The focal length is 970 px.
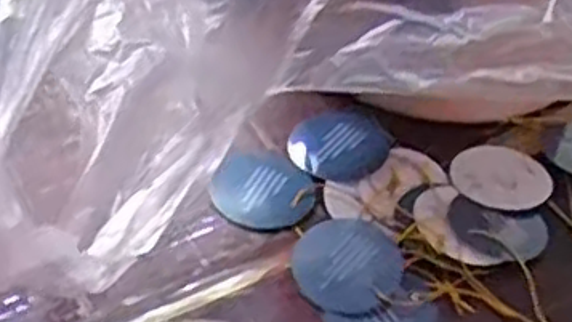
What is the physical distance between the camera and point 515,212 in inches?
19.44

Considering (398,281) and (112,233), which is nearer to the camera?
(112,233)

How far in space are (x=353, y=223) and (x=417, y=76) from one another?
16.1 cm

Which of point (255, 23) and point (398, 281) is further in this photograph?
point (398, 281)

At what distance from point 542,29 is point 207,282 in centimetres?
19.7

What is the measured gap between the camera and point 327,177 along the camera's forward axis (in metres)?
0.51

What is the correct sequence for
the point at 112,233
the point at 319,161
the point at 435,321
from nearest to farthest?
the point at 112,233
the point at 435,321
the point at 319,161

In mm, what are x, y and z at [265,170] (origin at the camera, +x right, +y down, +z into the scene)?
(-11, 5, 505)

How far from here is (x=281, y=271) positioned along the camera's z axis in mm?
459

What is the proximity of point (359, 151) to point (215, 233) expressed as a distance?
92mm

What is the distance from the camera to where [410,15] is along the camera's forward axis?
341mm

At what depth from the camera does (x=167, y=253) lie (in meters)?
0.46

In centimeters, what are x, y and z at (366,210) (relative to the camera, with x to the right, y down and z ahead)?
(4.1, 2.5, 49.0)

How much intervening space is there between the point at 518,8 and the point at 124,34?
5.57 inches

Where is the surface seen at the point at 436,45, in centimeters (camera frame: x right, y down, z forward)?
(5.2, -4.0, 33.7)

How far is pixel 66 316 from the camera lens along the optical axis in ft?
1.42

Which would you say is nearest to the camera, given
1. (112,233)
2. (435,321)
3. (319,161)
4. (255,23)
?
(112,233)

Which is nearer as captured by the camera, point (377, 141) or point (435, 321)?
point (435, 321)

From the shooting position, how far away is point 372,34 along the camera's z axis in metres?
0.34

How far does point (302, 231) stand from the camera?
47.5 centimetres

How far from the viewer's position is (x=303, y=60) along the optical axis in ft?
1.07

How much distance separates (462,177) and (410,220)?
0.154ft
